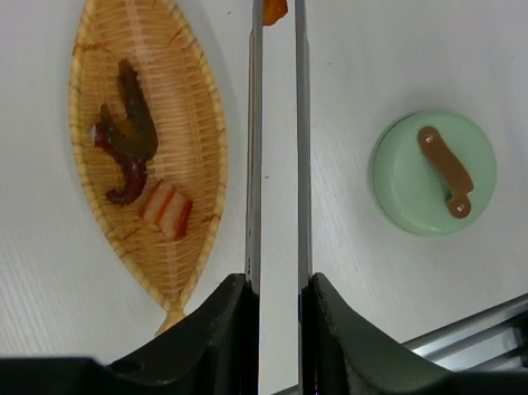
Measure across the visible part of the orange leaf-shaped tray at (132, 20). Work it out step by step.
True span ≈ 10.6 cm
Edge pixels: (74, 152), (225, 134)
Span in the image = √((225 - 74)² + (152 - 134)²) = 152 px
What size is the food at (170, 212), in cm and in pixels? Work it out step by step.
True span ≈ 3.6 cm
Edge pixels: (149, 195), (187, 225)
Span in the image = √((187 - 149)² + (225 - 195)²) = 48 px
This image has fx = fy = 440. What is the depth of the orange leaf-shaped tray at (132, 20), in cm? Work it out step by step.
Distance from the camera = focal length × true span / span in the image = 440 × 10.6 / 152 = 30.7 cm
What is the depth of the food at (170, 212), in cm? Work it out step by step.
Distance from the camera = focal length × true span / span in the image = 440 × 3.6 / 48 = 33.0 cm
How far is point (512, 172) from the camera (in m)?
0.40
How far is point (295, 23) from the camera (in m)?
0.35
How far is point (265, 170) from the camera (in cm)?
35.7
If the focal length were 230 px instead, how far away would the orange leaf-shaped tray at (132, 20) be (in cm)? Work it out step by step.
Distance from the camera = focal length × true span / span in the image = 230 × 10.6 / 152 = 16.0 cm
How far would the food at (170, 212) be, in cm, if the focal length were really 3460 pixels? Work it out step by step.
Distance from the camera = focal length × true span / span in the image = 3460 × 3.6 / 48 = 259.5 cm
